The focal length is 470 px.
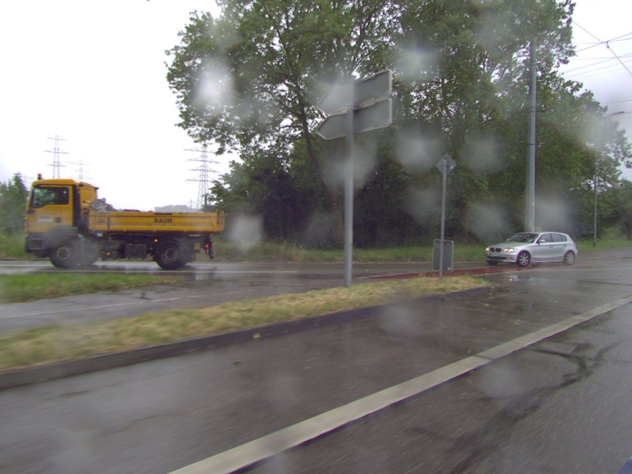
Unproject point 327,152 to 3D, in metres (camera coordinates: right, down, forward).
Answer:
(0.47, -3.77, 21.92)

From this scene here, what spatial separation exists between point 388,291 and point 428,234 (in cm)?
2816

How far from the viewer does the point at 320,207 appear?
82.4ft

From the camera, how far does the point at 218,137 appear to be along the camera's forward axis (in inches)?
922

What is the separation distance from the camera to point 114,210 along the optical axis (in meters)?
15.9

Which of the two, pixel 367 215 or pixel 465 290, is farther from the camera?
pixel 367 215

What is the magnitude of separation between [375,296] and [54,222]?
11.9 metres

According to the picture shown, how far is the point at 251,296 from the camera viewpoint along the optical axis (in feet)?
28.1

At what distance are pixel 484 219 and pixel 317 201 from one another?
50.2 ft

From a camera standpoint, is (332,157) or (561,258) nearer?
(561,258)

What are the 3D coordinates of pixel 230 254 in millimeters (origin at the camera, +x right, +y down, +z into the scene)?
(-3877, 770, 21100)

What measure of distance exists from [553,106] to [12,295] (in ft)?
94.7

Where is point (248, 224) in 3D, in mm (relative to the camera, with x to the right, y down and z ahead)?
(-3996, -712, 27552)

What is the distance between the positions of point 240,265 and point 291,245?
8.78m

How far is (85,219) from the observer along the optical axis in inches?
615

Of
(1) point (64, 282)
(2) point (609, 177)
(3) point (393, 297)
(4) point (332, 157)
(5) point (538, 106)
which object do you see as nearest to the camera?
(3) point (393, 297)

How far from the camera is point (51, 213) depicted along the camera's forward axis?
15224mm

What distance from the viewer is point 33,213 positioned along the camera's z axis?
15.1m

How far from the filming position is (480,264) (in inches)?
804

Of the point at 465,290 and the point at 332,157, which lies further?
the point at 332,157

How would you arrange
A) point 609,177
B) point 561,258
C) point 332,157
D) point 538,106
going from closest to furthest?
point 561,258 → point 332,157 → point 538,106 → point 609,177

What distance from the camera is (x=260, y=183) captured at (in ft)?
89.9

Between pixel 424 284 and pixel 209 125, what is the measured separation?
569 inches
